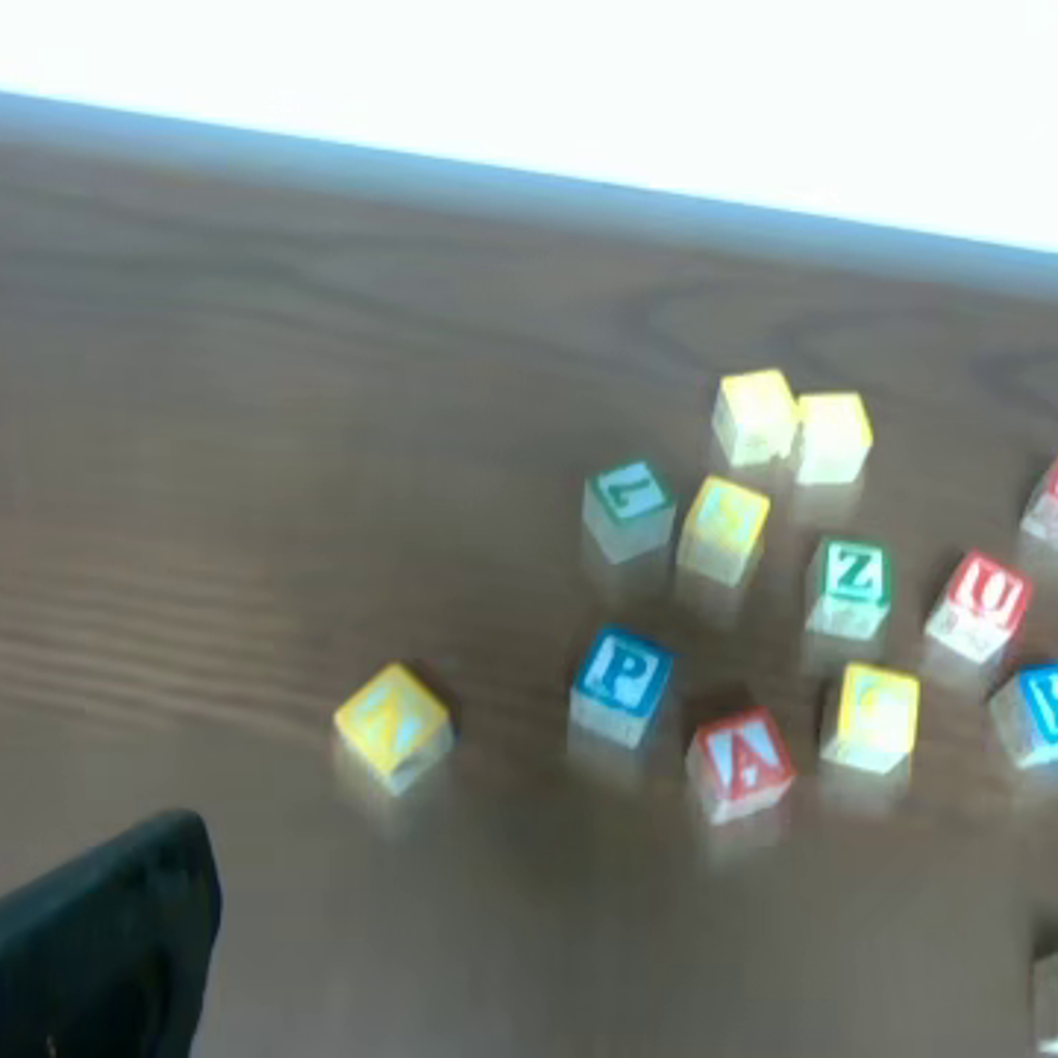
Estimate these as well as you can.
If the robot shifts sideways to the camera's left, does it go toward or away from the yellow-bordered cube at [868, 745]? Away from
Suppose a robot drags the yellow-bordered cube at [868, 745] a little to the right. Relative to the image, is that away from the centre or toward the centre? Away from the centre
